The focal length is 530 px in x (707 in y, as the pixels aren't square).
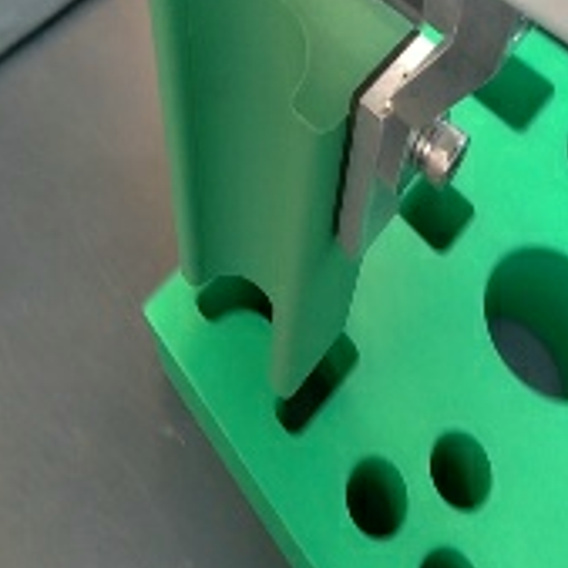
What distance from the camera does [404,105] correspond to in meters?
0.109

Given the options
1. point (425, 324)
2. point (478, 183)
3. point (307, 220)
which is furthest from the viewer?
point (478, 183)

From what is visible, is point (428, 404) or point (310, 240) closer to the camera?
point (310, 240)

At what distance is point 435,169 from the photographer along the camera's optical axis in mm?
113

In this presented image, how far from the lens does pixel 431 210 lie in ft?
0.853

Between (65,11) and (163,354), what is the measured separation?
0.237 metres

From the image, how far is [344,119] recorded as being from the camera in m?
0.110

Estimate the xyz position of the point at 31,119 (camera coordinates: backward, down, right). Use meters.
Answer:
(-0.323, -0.080, -0.163)

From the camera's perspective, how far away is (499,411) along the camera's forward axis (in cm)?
20.5

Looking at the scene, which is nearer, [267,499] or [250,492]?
[267,499]

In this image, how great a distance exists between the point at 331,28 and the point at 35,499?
0.688ft

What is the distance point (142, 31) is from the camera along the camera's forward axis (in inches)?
13.88

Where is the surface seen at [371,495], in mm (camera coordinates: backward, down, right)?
(-222, 64, 35)

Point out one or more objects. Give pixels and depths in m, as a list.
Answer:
- board [502,475]: 0.197 m

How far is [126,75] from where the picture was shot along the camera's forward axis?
337 millimetres

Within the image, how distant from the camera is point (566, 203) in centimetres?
24.1

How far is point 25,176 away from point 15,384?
10.2 cm
